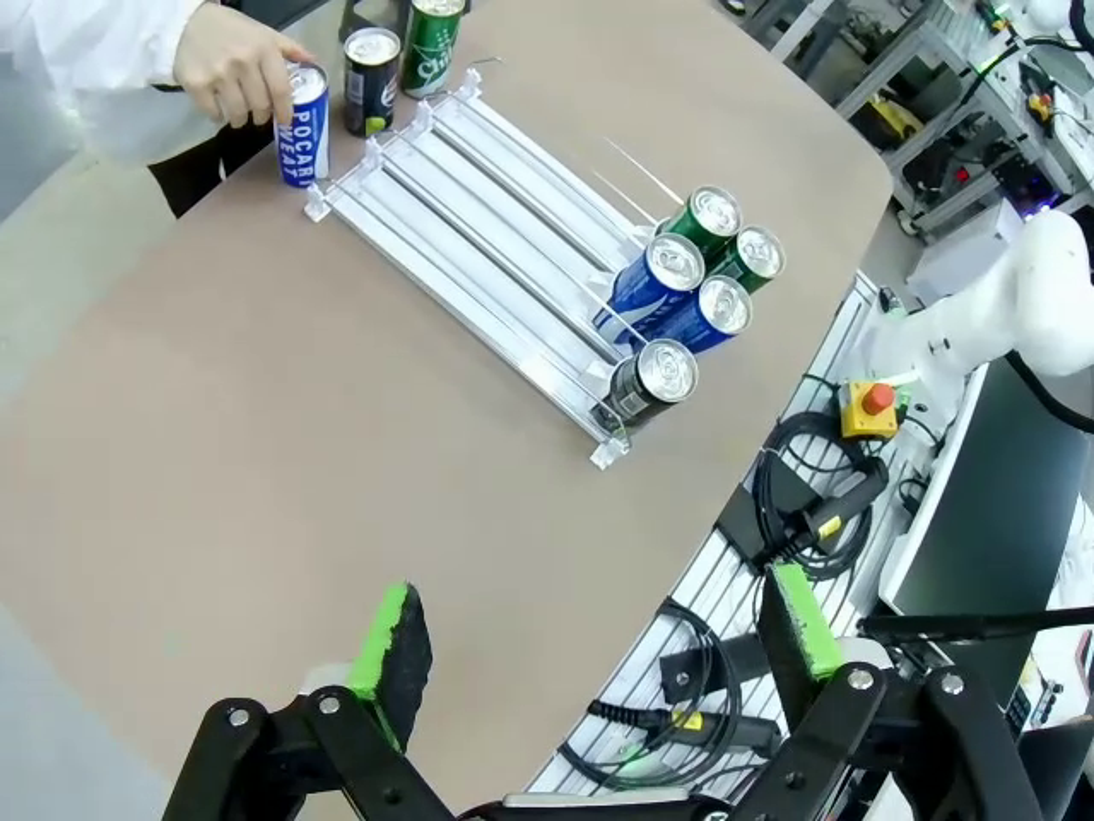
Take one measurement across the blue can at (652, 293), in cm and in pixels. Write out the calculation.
Actual size ≈ 5.2 cm
Edges: (628, 269), (671, 312)
Apparent size = sqrt((671 - 628)^2 + (312 - 269)^2) = 61 px
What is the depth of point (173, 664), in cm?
43.1
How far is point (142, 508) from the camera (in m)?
0.452
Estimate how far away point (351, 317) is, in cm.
53.9
